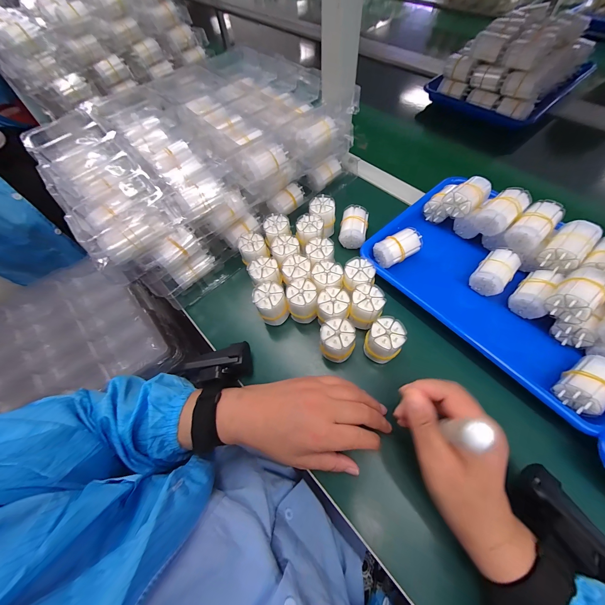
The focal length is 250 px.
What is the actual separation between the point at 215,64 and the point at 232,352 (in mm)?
510

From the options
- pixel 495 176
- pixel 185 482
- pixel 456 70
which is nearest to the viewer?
pixel 185 482

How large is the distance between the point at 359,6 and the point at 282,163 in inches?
8.88

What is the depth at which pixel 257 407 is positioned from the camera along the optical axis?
26.5 cm

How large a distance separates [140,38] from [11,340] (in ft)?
2.266

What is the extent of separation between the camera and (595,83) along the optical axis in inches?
30.38

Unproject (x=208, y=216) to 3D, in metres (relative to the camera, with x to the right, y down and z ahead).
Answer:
(-0.130, -0.118, 0.350)

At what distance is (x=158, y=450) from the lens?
265 millimetres

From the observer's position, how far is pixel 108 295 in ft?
1.748

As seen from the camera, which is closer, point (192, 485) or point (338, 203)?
point (192, 485)

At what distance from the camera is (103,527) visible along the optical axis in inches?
6.90

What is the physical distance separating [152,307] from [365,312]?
0.464 m

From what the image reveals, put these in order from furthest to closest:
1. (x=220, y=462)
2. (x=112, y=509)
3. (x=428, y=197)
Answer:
1. (x=428, y=197)
2. (x=220, y=462)
3. (x=112, y=509)

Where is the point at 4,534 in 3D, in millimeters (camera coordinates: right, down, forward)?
(-157, 122, 134)

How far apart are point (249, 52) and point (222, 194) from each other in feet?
1.101

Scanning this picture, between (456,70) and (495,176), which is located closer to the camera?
(456,70)

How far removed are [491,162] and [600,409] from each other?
56.5 centimetres

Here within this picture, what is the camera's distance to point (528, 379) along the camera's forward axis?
0.291 metres

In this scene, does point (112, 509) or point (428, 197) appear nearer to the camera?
point (112, 509)

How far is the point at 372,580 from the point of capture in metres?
0.349

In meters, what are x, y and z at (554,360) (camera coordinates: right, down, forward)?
(0.295, 0.068, 0.298)

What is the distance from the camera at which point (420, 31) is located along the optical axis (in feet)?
3.318

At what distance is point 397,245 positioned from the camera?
0.353m
